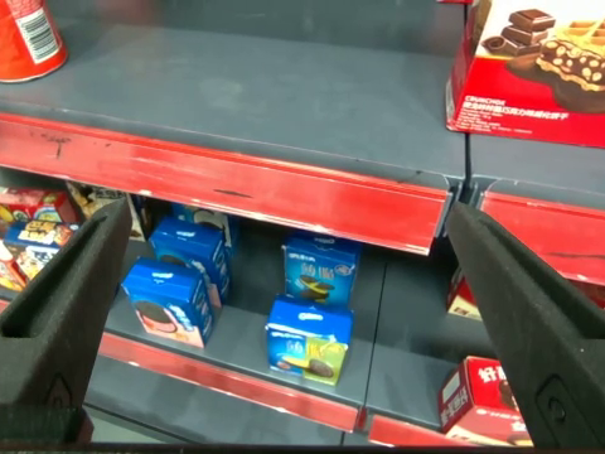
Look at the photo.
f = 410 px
how far away is point (177, 328) from the camera in this shot 21.9 in
For point (185, 265) and point (511, 67), how much farther from the camera is the first? 12.9 in
Point (207, 39) vs point (533, 178): how much deeper into the scene is the first? 4.6 in
Checking: how far is point (324, 117) from my camera right now? 11.1 in
Camera-to-point (173, 61) range? 13.1 in
